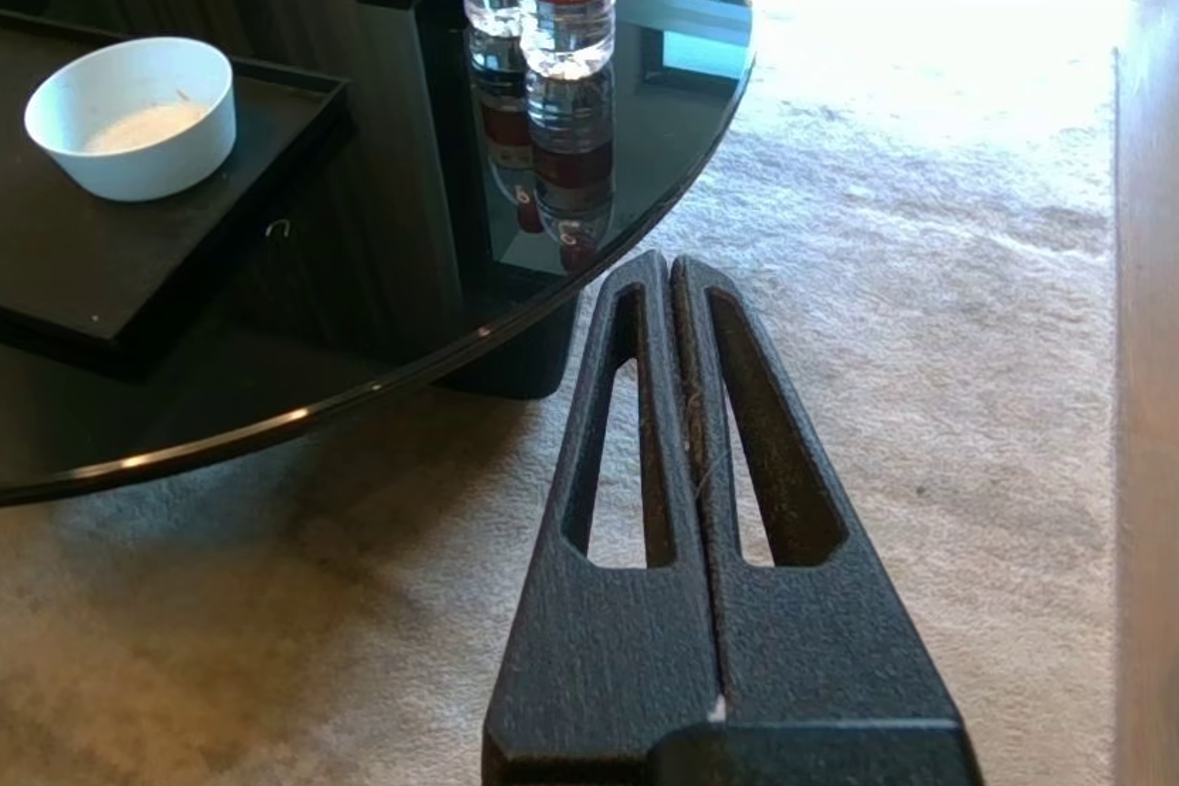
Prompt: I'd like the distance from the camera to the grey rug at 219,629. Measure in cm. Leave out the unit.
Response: 82.3

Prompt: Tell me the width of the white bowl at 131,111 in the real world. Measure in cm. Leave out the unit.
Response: 12.2

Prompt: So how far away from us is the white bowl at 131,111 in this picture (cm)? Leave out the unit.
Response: 59.5

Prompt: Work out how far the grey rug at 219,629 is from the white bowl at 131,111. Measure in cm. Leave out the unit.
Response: 47.6

